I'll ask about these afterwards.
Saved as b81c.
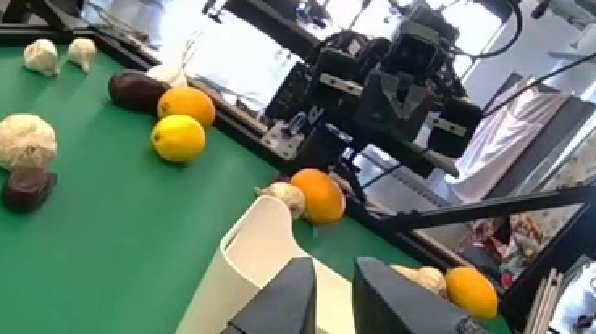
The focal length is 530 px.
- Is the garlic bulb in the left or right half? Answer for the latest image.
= left
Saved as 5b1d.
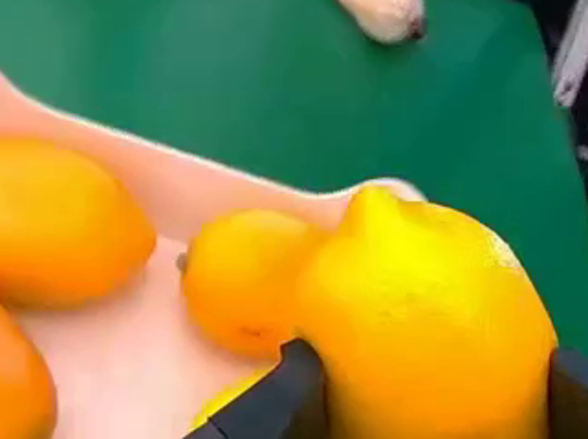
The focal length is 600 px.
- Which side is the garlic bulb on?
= right
